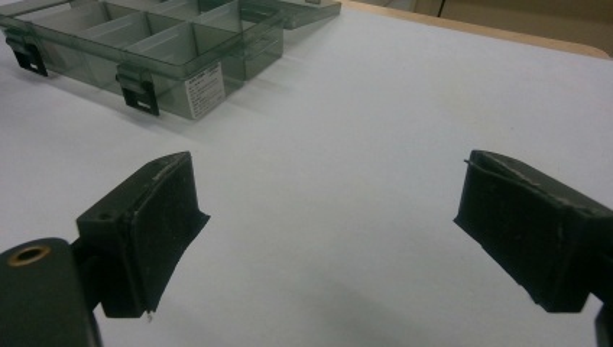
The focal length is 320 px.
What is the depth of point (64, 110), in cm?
22.7
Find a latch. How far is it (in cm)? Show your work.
Position in the image: (133, 77)
Opposite edges: (129, 66), (144, 110)
Apparent span = sqrt((144 - 129)^2 + (110 - 66)^2) = 46 px
Actual span ≈ 3.0 cm
Distance from the camera = focal length * actual span / apparent span = 320 * 3.0 / 46 = 20.9 cm
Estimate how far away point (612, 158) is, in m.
0.199
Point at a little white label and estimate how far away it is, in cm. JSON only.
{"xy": [206, 90], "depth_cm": 21.4}
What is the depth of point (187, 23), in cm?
23.8
